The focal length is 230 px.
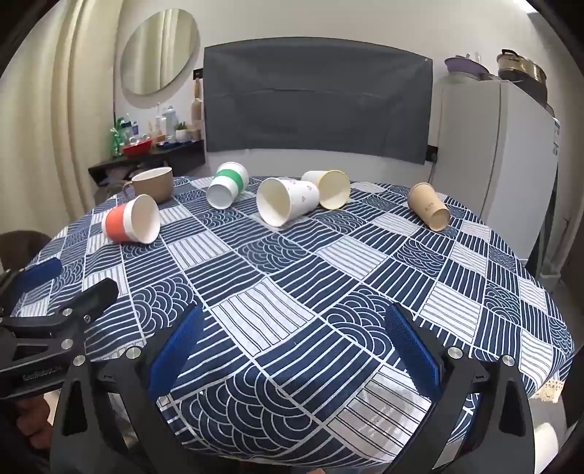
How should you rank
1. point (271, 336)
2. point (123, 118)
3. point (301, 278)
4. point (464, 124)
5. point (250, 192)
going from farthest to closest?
1. point (123, 118)
2. point (464, 124)
3. point (250, 192)
4. point (301, 278)
5. point (271, 336)

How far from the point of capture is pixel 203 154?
108.4 centimetres

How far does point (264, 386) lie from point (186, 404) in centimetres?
6.1

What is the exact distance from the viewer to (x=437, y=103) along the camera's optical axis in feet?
2.650

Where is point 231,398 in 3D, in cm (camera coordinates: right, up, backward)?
(-4.2, -11.1, -12.7)

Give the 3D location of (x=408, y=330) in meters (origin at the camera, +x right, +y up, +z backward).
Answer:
(0.053, -0.039, -0.085)

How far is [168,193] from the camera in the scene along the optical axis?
441mm

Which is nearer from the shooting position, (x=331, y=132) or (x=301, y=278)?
(x=301, y=278)

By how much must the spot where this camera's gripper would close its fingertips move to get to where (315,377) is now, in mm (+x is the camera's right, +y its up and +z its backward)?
(18, -65, -18)

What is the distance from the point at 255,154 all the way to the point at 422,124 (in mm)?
879

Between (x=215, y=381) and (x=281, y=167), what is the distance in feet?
3.532

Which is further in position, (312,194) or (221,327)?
(312,194)

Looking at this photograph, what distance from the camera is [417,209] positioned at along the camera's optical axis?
0.387 metres

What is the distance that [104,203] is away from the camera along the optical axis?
46.4 cm

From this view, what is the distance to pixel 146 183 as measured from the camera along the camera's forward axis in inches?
15.38

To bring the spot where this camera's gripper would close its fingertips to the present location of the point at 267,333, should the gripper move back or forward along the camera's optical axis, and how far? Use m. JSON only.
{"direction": "forward", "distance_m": 0.054}

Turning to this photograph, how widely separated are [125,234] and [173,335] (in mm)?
279

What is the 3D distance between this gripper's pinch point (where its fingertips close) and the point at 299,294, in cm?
10.1

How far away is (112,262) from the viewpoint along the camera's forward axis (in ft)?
0.836

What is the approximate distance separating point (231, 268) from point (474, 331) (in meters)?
0.291

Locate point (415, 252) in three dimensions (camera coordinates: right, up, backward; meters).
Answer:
(0.186, -0.014, -0.299)

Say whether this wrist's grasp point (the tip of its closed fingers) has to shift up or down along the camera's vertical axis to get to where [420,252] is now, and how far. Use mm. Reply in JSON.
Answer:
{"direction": "up", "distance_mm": 22}

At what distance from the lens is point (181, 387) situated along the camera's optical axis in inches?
5.06

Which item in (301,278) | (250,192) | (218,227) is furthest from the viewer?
(250,192)

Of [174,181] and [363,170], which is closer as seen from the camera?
[174,181]

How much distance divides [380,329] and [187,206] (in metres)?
0.407

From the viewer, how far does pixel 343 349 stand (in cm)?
17.0
